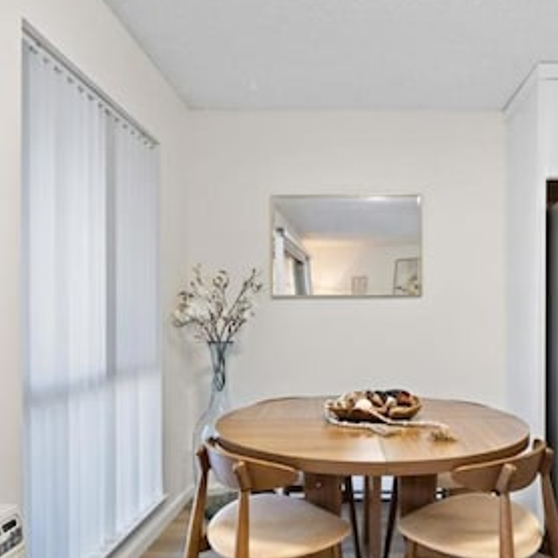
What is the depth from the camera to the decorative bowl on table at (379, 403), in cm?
235.5
